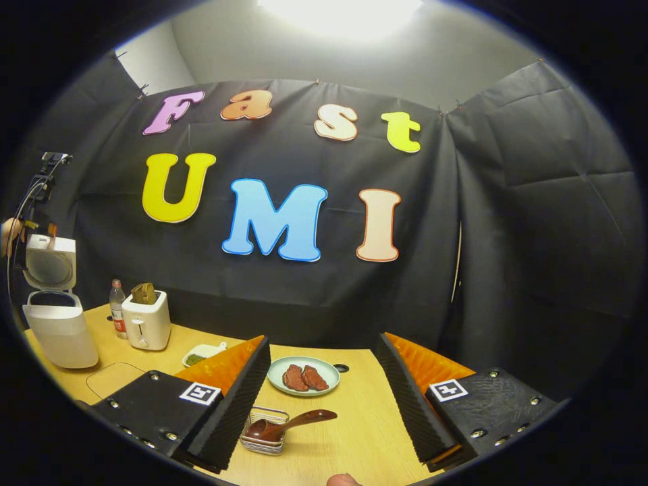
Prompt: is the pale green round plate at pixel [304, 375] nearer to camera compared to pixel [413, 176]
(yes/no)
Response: Yes.

